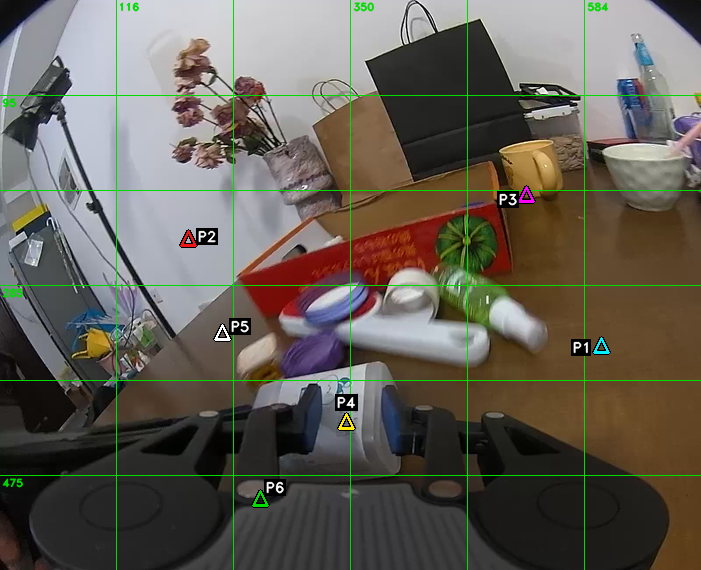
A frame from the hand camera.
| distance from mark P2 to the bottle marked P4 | 132.6 centimetres |
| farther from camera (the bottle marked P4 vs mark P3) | mark P3 |
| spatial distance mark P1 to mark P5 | 48.4 centimetres |
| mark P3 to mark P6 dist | 52.3 centimetres |
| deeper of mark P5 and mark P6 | mark P5 |
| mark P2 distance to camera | 121.0 centimetres |
